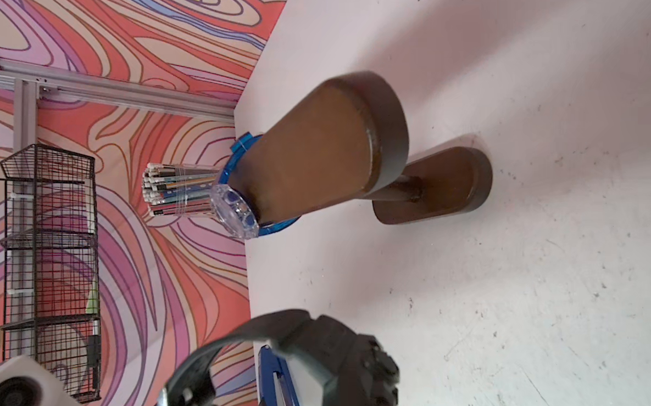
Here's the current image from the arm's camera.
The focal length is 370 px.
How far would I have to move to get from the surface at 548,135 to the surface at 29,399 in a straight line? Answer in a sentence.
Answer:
Measured in 3D, the distance from the surface at 548,135 to the surface at 29,399 is 33.0 centimeters.
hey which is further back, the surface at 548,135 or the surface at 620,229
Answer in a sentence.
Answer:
In this photo, of the surface at 548,135 and the surface at 620,229, the more distant one is the surface at 548,135.
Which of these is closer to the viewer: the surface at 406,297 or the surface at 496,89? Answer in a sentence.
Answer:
Looking at the surface at 406,297 and the surface at 496,89, the camera sits closer to the surface at 496,89.
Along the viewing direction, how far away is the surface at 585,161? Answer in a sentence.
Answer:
The estimated depth of the surface at 585,161 from the camera is 20.8 centimeters.
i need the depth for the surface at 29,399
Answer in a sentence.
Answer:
Measured from the camera, the surface at 29,399 is 20.0 centimeters away.
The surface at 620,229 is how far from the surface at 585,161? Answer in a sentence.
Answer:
The distance from the surface at 585,161 to the surface at 620,229 is 4.2 centimeters.
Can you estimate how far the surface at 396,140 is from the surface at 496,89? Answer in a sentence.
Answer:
In the real scene, the surface at 496,89 and the surface at 396,140 are separated by 16.4 centimeters, point to point.
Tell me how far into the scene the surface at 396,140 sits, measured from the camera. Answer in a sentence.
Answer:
Relative to the camera, the surface at 396,140 sits at a depth of 14.5 centimeters.
